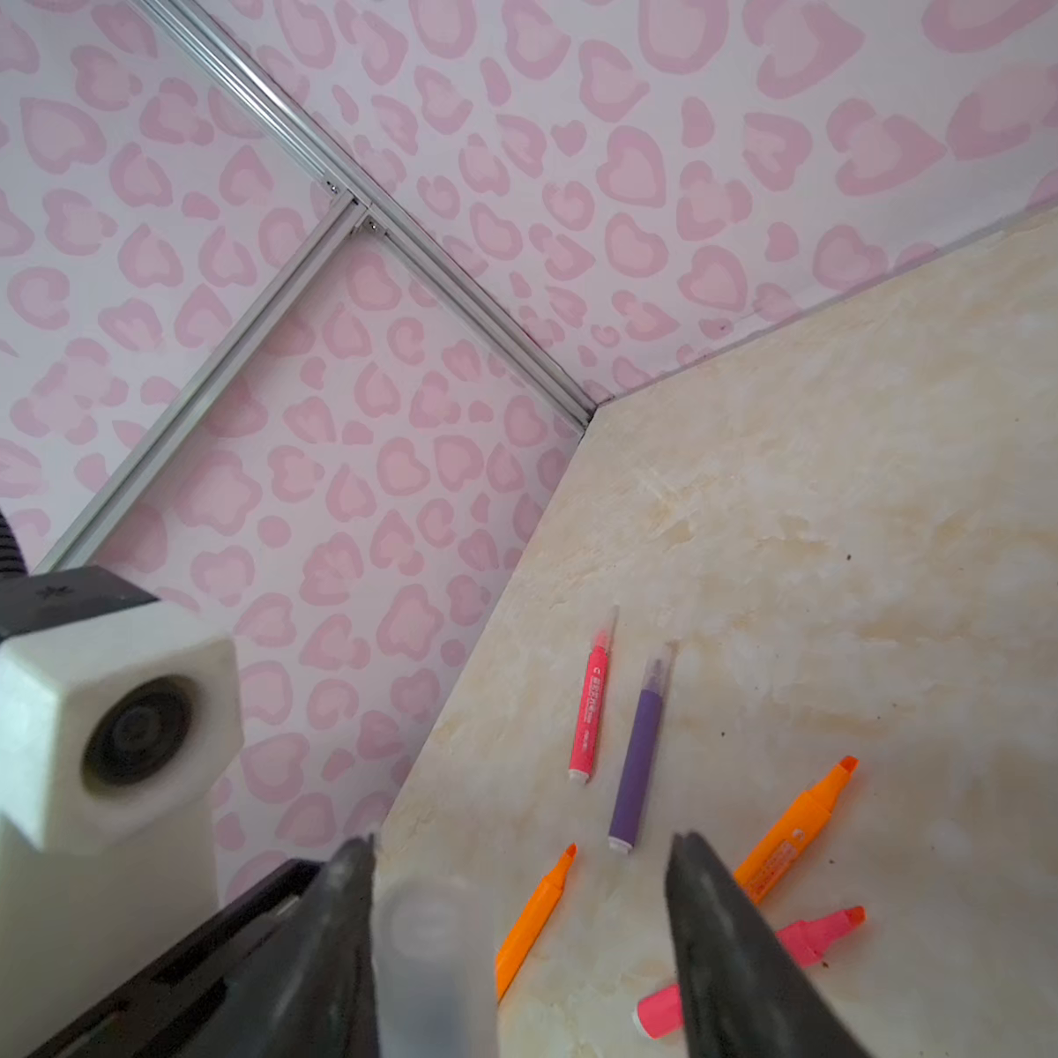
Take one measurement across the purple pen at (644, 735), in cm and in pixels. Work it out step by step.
True span ≈ 13.6 cm
Edges: (619, 851), (664, 647)
Span in the image = √((664 - 619)² + (851 - 647)²) = 209 px
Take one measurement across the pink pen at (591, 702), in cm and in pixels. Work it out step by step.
True span ≈ 12.3 cm
Edges: (579, 781), (603, 625)
Span in the image = √((603 - 579)² + (781 - 625)²) = 158 px
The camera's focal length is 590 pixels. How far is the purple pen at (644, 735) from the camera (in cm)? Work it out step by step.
Distance = focal length × true span / span in the image = 590 × 13.6 / 209 = 38.4 cm
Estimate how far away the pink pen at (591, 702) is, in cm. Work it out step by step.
Distance = focal length × true span / span in the image = 590 × 12.3 / 158 = 45.9 cm
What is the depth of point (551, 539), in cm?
70.0
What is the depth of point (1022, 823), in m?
0.23
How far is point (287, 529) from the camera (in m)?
0.69
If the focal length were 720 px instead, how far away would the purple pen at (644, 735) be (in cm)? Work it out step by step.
Distance = focal length × true span / span in the image = 720 × 13.6 / 209 = 46.9 cm
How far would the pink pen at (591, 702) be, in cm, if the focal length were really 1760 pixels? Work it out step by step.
Distance = focal length × true span / span in the image = 1760 × 12.3 / 158 = 137.0 cm
